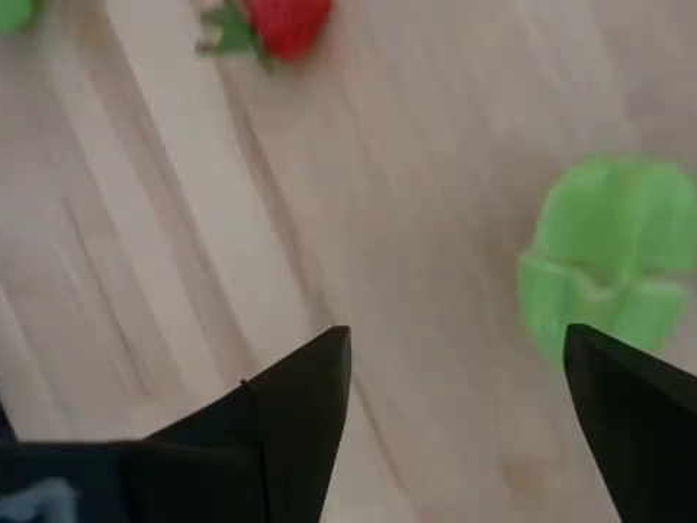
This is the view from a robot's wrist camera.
Input: With the photo rotated by one half turn, is the strawberry at (x=269, y=26) to the left or right of the green toy fruit at (x=610, y=256)? Return JSON.
Output: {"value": "right"}
Input: A hand sweeping in sideways from the right side of the frame would come level with which one first, the green toy fruit at (x=610, y=256) or the strawberry at (x=269, y=26)? Return JSON.
Output: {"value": "the green toy fruit"}
Input: Reading the photo as a north-up map, which of the green toy fruit at (x=610, y=256) or the strawberry at (x=269, y=26) would you reach first when walking in from its southern edge? Return JSON.
Output: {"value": "the green toy fruit"}
